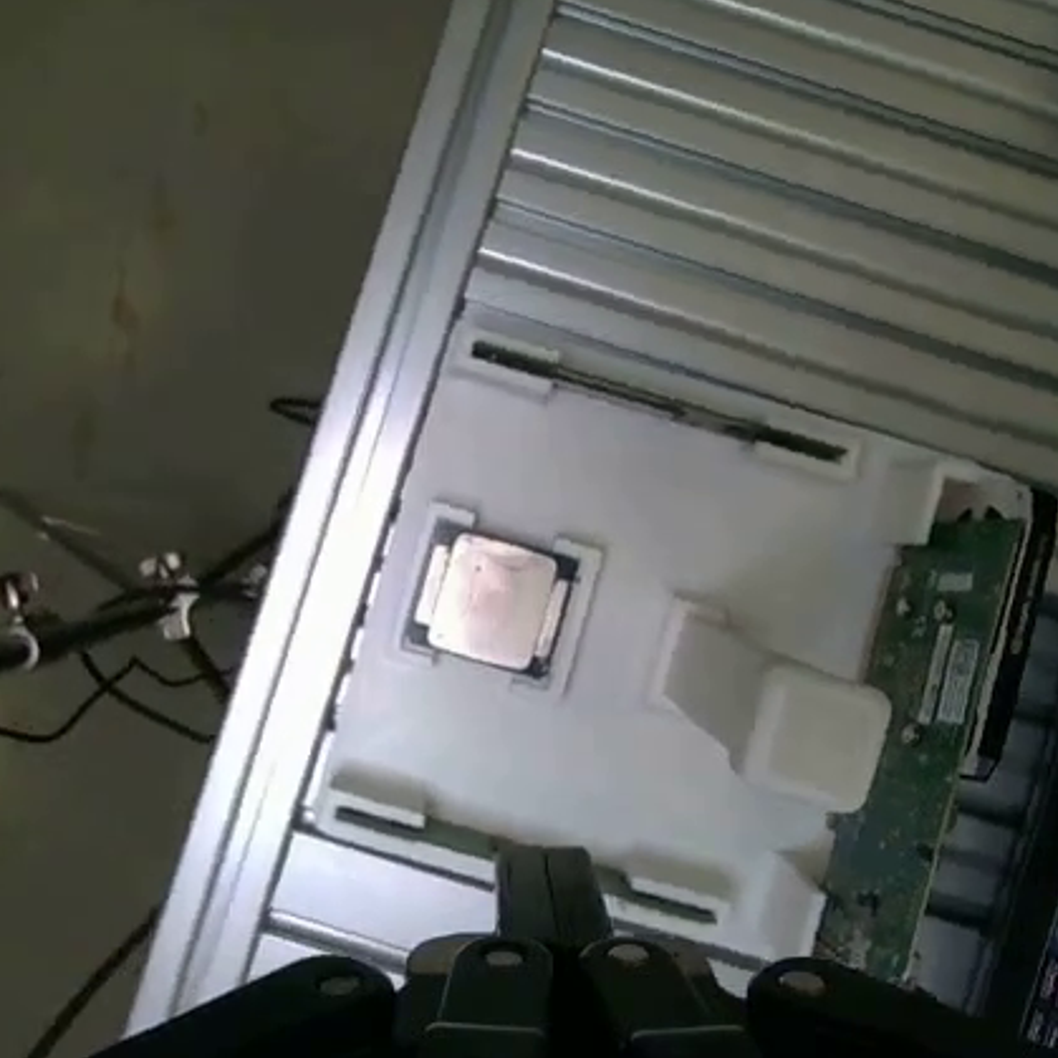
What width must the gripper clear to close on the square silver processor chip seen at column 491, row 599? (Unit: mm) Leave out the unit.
49
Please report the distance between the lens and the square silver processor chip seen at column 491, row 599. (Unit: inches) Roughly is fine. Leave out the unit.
14
